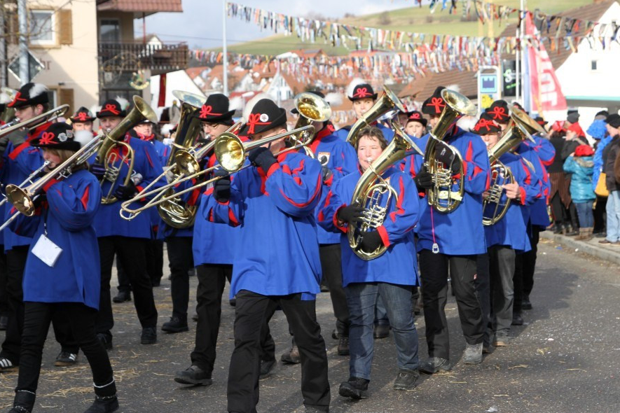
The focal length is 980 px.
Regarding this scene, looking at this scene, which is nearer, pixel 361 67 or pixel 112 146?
pixel 112 146

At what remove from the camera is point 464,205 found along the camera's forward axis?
7.48 metres

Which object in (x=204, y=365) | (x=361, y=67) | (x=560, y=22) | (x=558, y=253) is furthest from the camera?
(x=361, y=67)

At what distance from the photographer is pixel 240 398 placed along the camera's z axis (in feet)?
18.7

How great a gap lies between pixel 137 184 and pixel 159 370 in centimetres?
171

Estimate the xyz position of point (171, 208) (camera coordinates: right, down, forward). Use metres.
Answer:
(-1.09, 0.01, 7.80)

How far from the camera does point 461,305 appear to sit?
25.0 feet

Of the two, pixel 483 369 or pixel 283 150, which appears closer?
pixel 283 150

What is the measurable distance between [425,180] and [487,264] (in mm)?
1037

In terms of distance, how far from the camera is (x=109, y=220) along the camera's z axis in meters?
8.37

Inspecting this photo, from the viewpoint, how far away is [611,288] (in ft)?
37.6

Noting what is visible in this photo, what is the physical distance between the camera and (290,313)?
5.91 meters

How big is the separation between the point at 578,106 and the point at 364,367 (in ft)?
133

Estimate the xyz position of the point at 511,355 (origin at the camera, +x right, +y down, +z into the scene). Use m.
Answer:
(1.62, 1.20, 7.93)

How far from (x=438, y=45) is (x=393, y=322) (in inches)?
820

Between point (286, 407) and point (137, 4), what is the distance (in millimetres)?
33342

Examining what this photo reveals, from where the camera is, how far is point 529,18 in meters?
24.4

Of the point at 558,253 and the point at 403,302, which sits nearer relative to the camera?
the point at 403,302

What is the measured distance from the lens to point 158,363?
7.84 metres

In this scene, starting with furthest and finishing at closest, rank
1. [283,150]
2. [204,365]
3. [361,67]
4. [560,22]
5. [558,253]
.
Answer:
[361,67]
[560,22]
[558,253]
[204,365]
[283,150]

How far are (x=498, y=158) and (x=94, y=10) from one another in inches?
1128

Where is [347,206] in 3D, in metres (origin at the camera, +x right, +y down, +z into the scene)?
(0.25, 0.00, 6.56)

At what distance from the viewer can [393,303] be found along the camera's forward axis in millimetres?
6646
